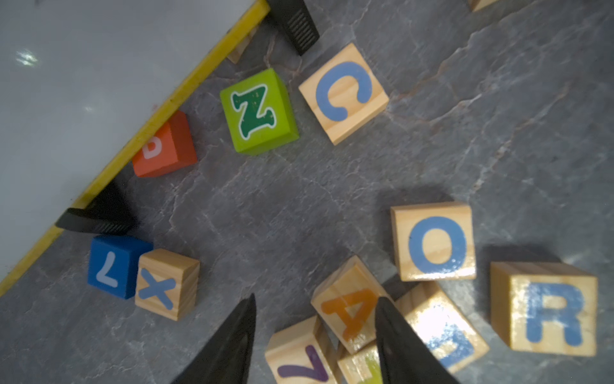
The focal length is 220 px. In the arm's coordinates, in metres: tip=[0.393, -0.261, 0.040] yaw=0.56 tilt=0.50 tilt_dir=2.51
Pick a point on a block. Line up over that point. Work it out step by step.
Block: pixel (349, 316)
Spot straight below the gripper: (311, 301)
Offset right in the image ≈ 0.018 m
Offset up in the image ≈ -0.005 m
Image right, in the arm's axes = (cos(yaw), sin(yaw)) = (cos(0.56), sin(0.56)) = (0.847, 0.531)
Image up, in the arm's axes = (-sin(yaw), cos(yaw)) = (-0.531, 0.847)
Move = offset right * image right + offset up * image up = 0.018 * (0.847, 0.531) + (-0.005) * (-0.531, 0.847) = (0.018, 0.005) m
New position = tip + move = (0.393, -0.261) + (0.018, 0.005) = (0.411, -0.256) m
Distance to move = sqrt(0.018^2 + 0.005^2) = 0.019 m
Already lined up (within 0.02 m)? 0.019 < 0.02, so yes
